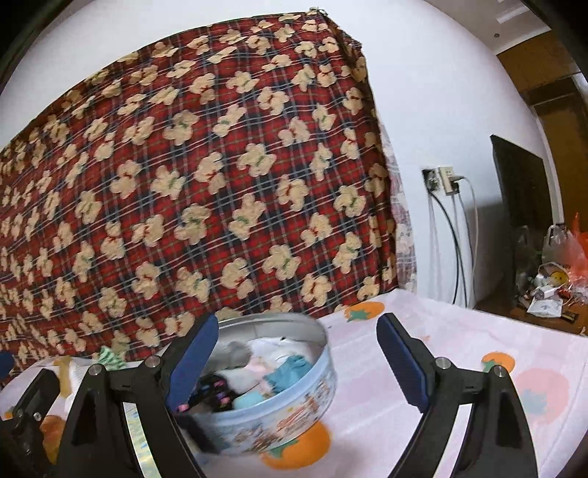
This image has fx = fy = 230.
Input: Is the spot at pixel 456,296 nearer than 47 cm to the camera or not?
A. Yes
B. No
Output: B
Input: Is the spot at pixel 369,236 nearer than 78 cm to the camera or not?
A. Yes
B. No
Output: A
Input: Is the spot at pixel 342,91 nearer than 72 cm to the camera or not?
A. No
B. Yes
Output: B
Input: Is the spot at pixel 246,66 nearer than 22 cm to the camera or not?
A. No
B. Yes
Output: A
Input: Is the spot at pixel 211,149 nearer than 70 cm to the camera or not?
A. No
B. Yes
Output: B
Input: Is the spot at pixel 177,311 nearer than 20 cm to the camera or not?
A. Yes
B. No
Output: B
